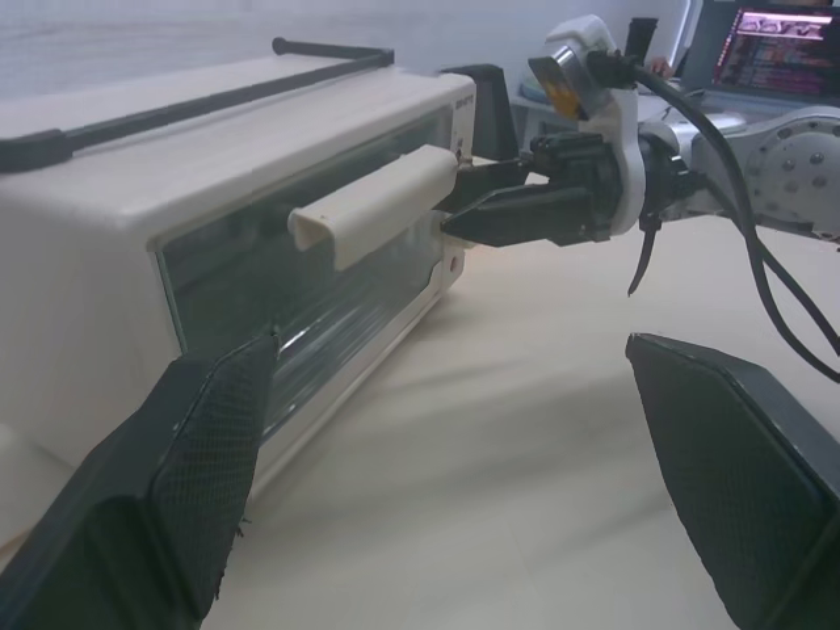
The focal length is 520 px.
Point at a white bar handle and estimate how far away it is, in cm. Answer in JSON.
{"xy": [365, 213], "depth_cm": 21.5}
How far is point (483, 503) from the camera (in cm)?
27.6
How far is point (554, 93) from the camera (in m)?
0.263
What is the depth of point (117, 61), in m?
0.545
